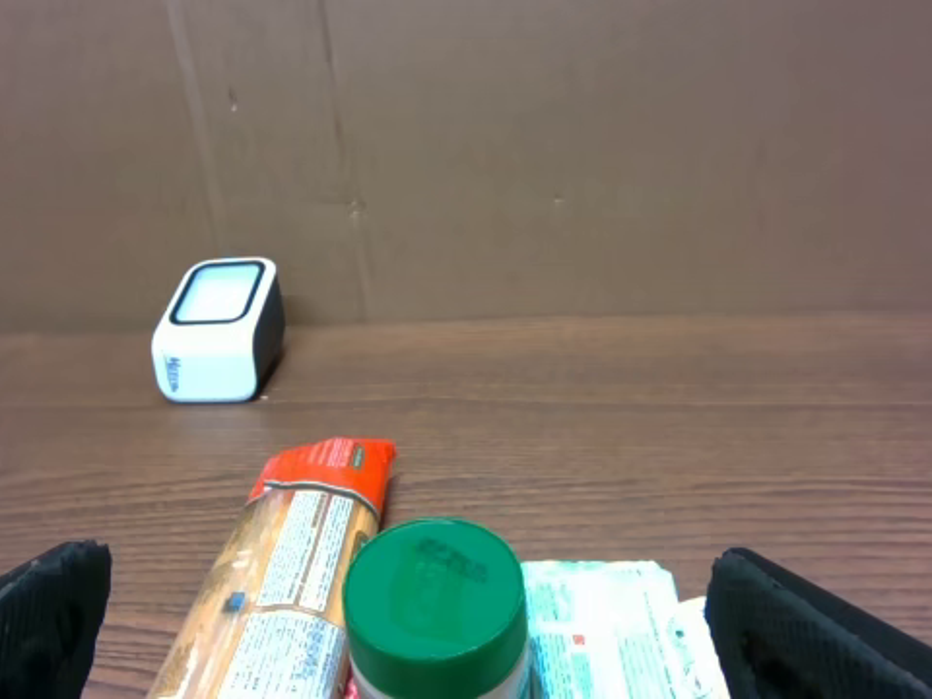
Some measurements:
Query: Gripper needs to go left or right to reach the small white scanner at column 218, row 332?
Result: Confirmed: left.
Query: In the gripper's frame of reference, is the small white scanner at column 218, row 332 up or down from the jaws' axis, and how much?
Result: Move the gripper 13.1 cm down.
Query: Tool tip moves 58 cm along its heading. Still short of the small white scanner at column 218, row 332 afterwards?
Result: no
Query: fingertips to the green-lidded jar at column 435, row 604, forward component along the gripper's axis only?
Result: Estimated 8.6 cm.
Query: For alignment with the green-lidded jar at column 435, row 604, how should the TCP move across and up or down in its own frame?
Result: The gripper should go 0.8 cm right and 9.7 cm down.
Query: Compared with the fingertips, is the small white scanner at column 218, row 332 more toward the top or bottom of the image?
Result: The small white scanner at column 218, row 332 is nearer the top of the image than the fingertips.
